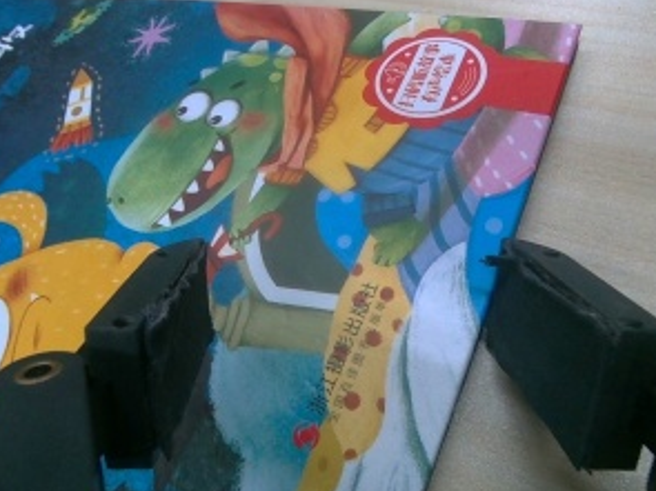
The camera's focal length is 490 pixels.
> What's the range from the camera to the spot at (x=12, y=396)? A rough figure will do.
2 inches
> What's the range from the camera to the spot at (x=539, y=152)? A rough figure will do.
5 inches
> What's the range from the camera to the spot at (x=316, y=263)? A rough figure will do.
5 inches
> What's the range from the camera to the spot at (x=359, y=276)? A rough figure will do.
5 inches
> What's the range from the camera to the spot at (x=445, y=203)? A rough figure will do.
5 inches
